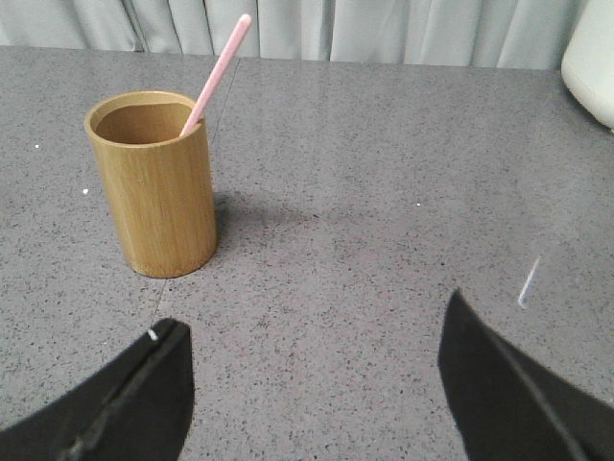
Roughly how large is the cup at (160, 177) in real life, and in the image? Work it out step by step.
Physical size ≈ 15.1 cm
Edges: (134, 91), (189, 272)
Apparent size = √((189 − 134)² + (272 − 91)²) = 189 px
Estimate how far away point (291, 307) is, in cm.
38.1
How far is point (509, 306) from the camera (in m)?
0.39
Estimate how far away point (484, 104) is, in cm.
64.7
